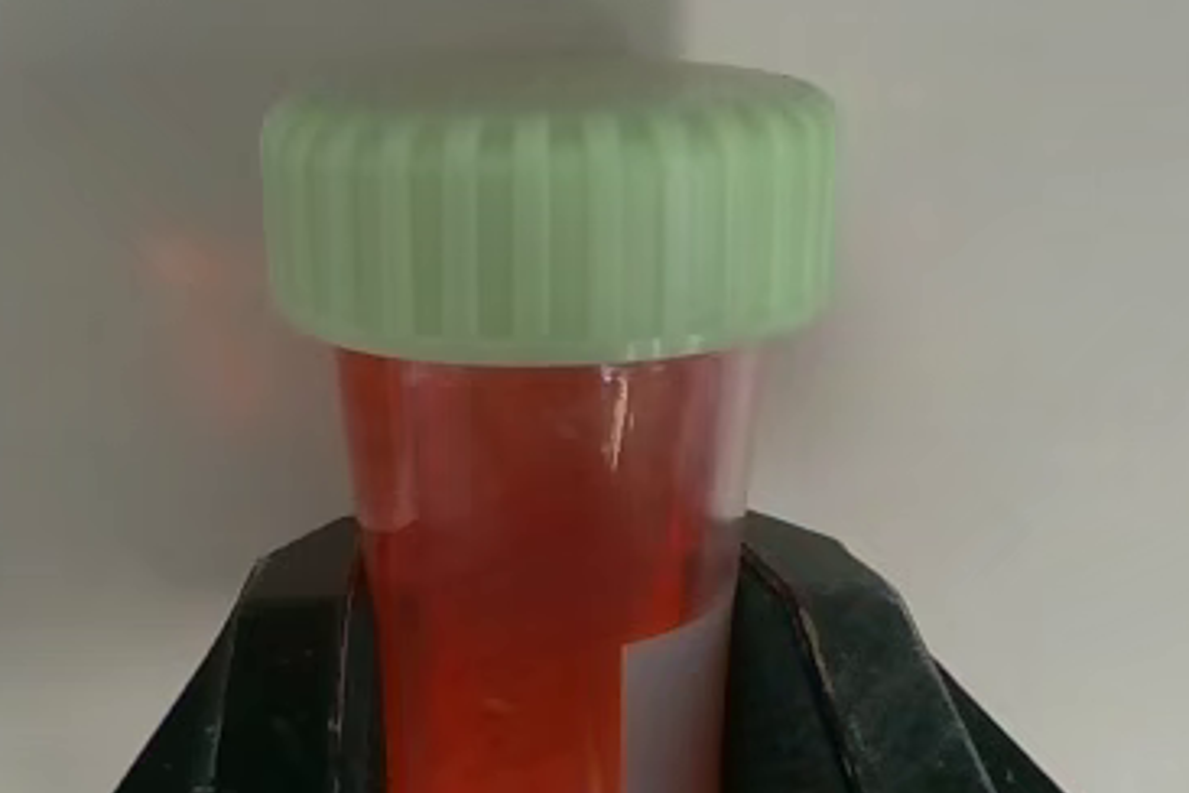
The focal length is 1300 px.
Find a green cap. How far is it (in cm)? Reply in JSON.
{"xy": [488, 212], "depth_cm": 6.9}
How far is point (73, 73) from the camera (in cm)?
9.4
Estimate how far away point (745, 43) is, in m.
0.09
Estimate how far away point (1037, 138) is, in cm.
9.5
